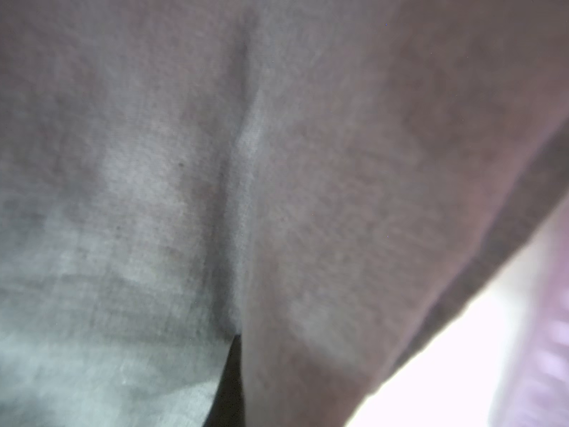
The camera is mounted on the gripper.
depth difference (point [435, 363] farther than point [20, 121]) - 7 cm
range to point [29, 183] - 6 cm
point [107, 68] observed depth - 6 cm
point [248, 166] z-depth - 8 cm
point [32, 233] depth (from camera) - 6 cm
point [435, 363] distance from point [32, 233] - 17 cm
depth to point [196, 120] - 7 cm
